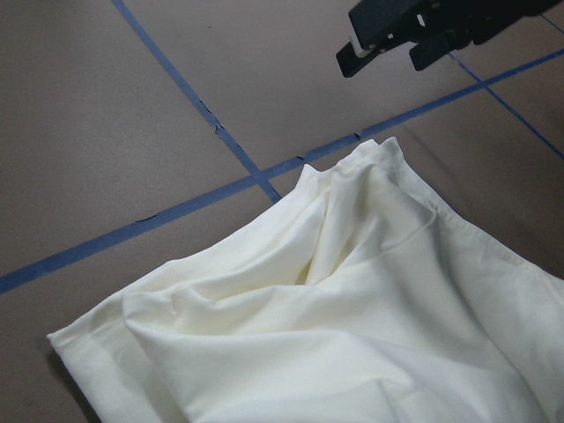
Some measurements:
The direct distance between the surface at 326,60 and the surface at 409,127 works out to twelve centimetres.
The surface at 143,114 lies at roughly thirty-three centimetres from the camera.
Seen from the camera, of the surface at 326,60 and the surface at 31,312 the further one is the surface at 326,60.
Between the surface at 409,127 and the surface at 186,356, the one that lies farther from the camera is the surface at 409,127.
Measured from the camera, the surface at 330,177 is thirty-three centimetres away.
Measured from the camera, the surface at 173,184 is thirty centimetres away.
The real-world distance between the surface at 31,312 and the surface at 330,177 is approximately twenty-two centimetres.
